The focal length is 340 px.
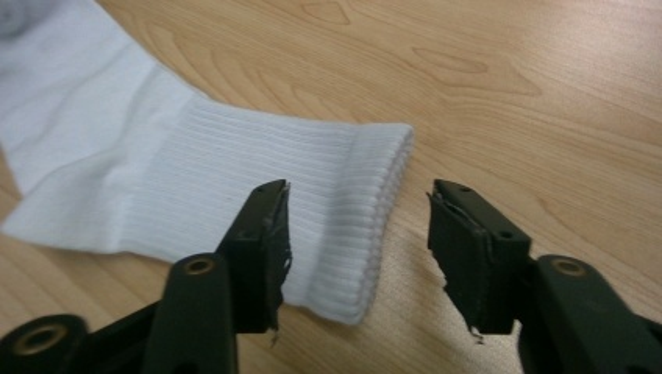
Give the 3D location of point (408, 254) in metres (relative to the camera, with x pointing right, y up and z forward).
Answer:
(0.029, -0.025, 0.127)

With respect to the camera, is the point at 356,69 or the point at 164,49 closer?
the point at 356,69

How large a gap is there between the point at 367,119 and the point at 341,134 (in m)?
0.016

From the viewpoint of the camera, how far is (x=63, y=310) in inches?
5.25

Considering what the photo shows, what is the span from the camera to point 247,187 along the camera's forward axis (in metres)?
0.141

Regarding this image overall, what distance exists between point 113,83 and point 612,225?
229 mm

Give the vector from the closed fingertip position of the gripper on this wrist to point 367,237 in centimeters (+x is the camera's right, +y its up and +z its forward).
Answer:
(0.5, -1.0, 0.9)

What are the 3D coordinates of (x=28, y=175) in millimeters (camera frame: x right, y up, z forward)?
(-139, 6, 155)

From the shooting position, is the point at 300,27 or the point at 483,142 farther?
the point at 300,27

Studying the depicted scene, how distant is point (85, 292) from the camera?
0.444 feet

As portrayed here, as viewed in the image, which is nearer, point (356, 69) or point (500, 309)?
point (500, 309)

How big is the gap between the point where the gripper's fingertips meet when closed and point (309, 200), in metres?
0.030

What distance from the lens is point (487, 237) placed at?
0.073 m

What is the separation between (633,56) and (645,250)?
91mm

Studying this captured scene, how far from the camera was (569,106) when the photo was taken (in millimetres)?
145

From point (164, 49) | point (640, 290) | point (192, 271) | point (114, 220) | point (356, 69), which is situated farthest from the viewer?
point (164, 49)

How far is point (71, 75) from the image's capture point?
0.180 m

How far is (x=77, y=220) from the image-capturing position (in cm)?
13.5

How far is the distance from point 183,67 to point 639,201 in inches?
8.34

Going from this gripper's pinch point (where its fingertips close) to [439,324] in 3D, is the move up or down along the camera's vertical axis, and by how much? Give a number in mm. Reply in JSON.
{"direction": "down", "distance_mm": 39}

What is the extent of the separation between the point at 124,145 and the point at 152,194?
3.0 centimetres

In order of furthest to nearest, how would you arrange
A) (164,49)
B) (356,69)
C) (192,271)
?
(164,49), (356,69), (192,271)

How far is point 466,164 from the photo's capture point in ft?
0.456

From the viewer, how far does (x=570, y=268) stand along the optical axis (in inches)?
2.61

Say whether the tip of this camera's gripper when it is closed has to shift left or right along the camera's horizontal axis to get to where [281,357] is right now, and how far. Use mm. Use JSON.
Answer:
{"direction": "left", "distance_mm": 26}

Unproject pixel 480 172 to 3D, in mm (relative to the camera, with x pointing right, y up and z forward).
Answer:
(61, 6, 137)

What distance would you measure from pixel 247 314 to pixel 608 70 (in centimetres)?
18.0
